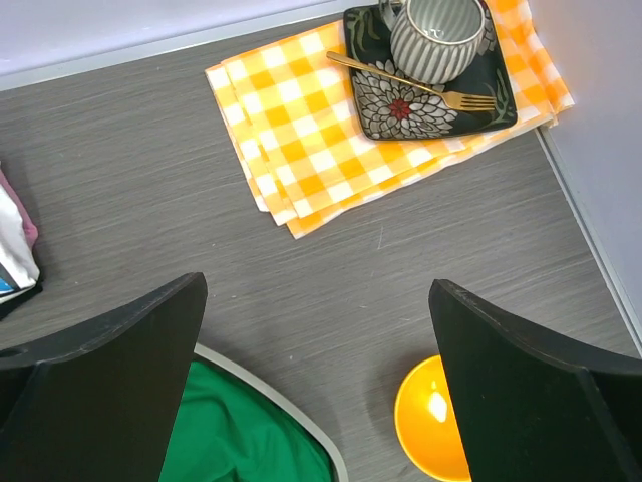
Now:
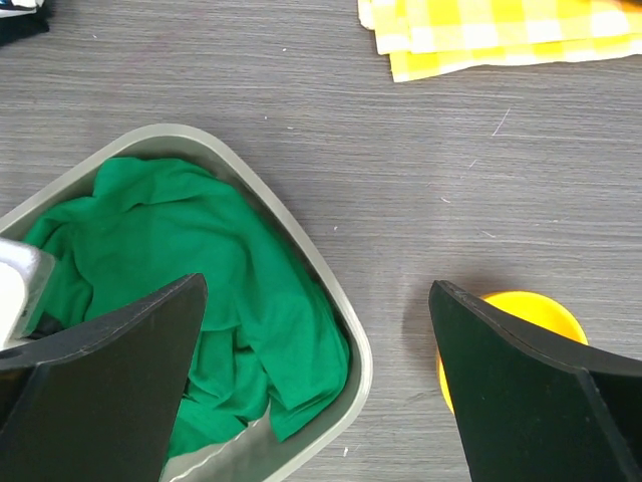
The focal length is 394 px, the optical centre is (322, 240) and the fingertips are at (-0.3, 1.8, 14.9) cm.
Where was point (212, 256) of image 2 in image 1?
[198, 418]
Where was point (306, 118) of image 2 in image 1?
[243, 286]
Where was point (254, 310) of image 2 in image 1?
[240, 449]
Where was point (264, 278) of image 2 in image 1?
[240, 420]
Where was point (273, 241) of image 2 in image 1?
[239, 390]
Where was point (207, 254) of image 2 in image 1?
[194, 418]
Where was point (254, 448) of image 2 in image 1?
out of view
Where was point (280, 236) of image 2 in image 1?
[242, 385]
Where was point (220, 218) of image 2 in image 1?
[195, 388]
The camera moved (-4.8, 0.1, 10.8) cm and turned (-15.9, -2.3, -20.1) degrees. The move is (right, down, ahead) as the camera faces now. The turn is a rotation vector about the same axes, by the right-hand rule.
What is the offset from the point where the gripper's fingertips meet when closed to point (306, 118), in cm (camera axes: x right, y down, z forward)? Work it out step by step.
Same point in image 1: (243, 286)
Lens distortion: small
With the camera's turn undone = (243, 286) rotated by (15.9, 2.3, 20.1) degrees = (266, 151)
Disparity in x = 266 − 306 = -40 px
Pixels from centre = 266 − 322 = -56 px
Depth = (focal length × move right − pixels from centre × move ahead) ÷ disparity = (394 × (-4.8) − (-56) × 10.8) ÷ (-40) = (-1891.2 − (-604.8)) ÷ (-40) = -1286.4 ÷ (-40) = 32.2 cm
Right of the camera = (x − centre x) × depth ÷ focal length = (306 − 322) × 32.2 ÷ 394 = -1.3 cm
Down from the camera = (y − centre y) × depth ÷ focal length = (118 − 240) × 32.2 ÷ 394 = -10.0 cm
From the fingertips = (right, down, depth) − fingertips = (-1.3, -10.0, 32.2) − (-0.3, 1.8, 14.9) = (-1.0, -11.8, 17.3) cm
Would closing now pinch that exact spot? no
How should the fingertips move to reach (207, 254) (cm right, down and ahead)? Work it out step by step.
Same point in image 1: (194, 418)
Lens distortion: small, but the shift is too small to rely on once the turn is undone
Depth by eye ≈ 29.1 cm
Right of the camera = (x − centre x) × depth ÷ focal length = (207 − 322) × 29.1 ÷ 394 = -8.5 cm
Down from the camera = (y − centre y) × depth ÷ focal length = (254 − 240) × 29.1 ÷ 394 = 1.0 cm
From the fingertips = (right, down, depth) − fingertips = (-8.5, 1.0, 29.1) − (-0.3, 1.8, 14.9) = (-8.2, -0.8, 14.2) cm
Would closing now pinch that exact spot? no
